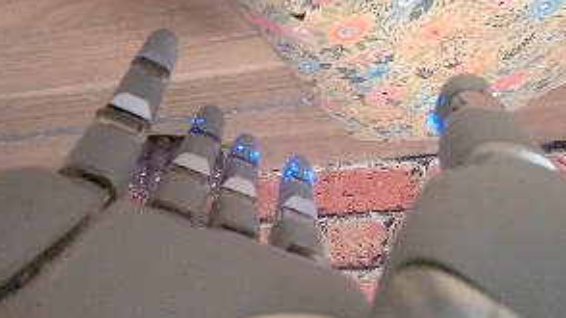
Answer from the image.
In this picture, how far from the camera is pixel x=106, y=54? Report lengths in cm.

26.9 cm

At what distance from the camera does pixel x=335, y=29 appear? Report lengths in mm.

190 mm

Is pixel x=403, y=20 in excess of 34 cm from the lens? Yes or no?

no

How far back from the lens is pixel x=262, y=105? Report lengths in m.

0.379 m

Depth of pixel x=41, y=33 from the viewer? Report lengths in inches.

9.4 in

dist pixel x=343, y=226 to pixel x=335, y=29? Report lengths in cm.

45.1 cm

